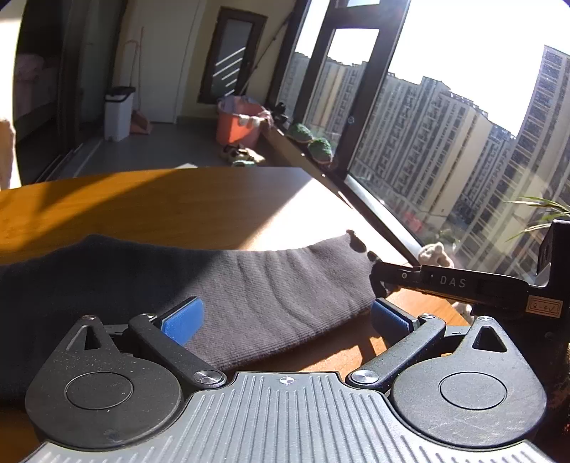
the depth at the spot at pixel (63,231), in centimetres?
20.0 centimetres.
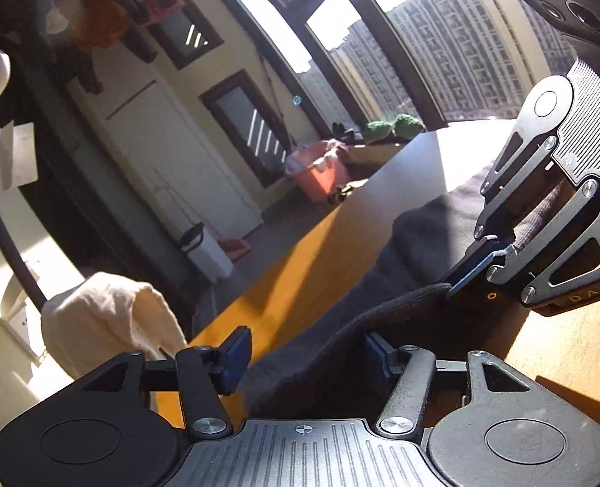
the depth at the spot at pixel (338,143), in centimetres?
215.9 centimetres.
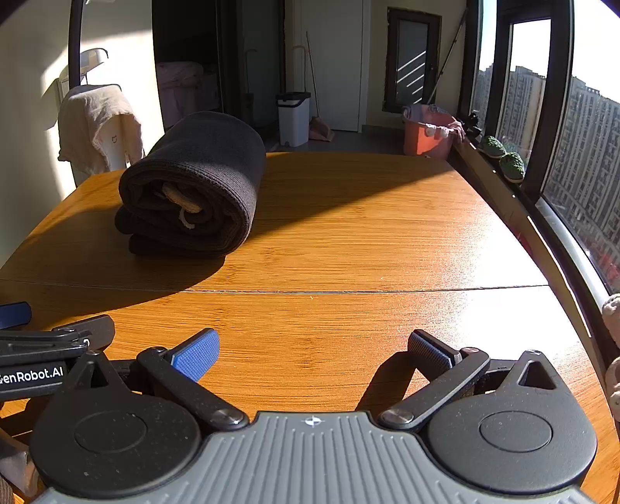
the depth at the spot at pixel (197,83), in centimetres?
176.7 centimetres.
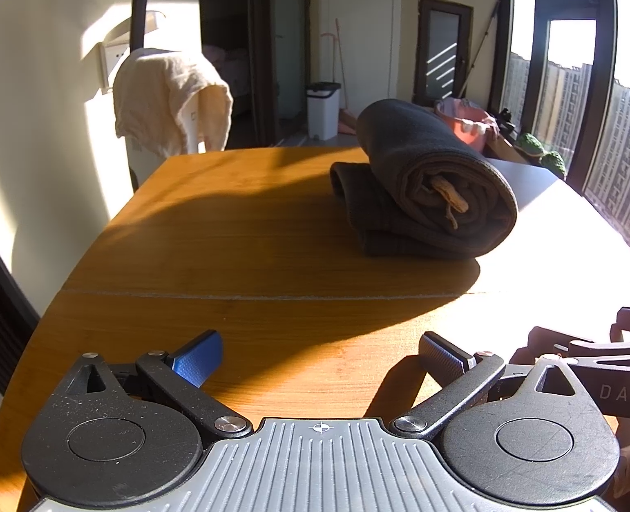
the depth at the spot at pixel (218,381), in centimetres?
13.9 centimetres.
